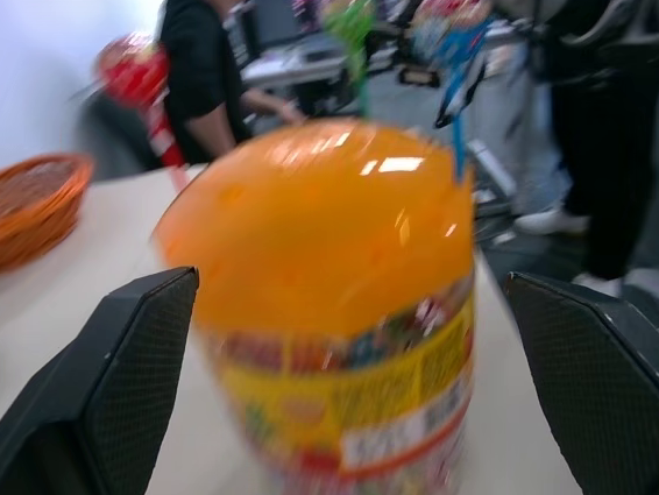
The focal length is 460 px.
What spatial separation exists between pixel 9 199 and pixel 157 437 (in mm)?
749

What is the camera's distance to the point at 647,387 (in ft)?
0.20

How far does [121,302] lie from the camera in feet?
0.24

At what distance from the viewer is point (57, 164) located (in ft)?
2.39

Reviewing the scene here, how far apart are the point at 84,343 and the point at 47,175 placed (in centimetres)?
78.5

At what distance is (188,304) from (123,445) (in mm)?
35

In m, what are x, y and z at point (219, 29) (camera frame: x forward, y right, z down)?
(0.967, -0.232, -0.460)

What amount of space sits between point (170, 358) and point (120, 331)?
0.02 metres

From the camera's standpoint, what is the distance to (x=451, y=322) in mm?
178

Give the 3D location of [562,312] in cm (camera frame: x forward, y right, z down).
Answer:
(8.2, 4.2, 1.2)

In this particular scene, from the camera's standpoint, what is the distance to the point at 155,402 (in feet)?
0.24

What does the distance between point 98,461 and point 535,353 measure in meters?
0.08

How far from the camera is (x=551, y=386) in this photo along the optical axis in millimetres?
85

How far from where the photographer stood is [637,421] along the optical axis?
63 millimetres

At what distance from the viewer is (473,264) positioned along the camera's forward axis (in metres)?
0.18

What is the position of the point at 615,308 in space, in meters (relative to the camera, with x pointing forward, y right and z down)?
(0.074, 0.046, 0.010)

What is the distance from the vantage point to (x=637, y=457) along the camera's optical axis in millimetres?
63
